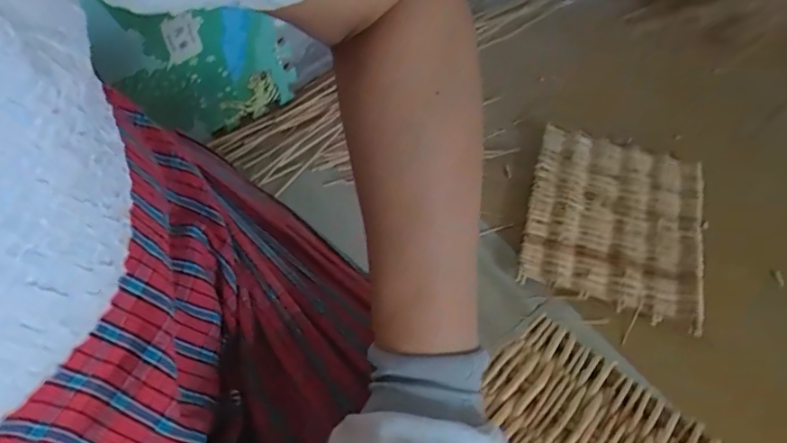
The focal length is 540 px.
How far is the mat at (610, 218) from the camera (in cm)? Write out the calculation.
Edges: (526, 214), (703, 260)
Actual size ~ 29.2 cm
Apparent size = sqrt((703 - 526)**2 + (260 - 214)**2) = 183 px
Depth = focal length * actual size / apparent size = 540 * 29.2 / 183 = 86.2 cm
